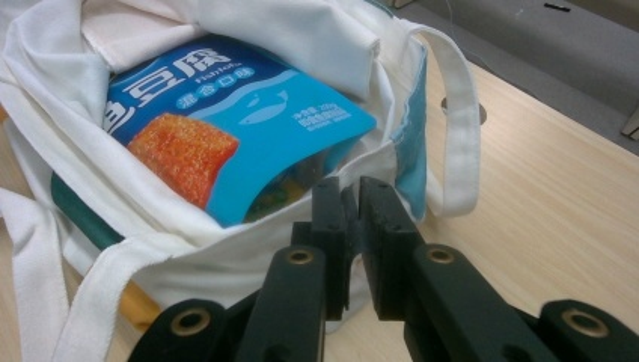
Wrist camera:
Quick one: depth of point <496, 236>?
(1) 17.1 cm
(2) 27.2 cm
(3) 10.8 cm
2
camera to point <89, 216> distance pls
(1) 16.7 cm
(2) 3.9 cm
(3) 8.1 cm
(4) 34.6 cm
1
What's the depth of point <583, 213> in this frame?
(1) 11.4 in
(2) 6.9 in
1
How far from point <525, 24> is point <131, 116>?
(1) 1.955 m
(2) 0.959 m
1
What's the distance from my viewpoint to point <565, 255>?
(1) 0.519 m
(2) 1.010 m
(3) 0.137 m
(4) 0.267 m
4
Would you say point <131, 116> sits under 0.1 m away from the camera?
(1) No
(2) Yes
1
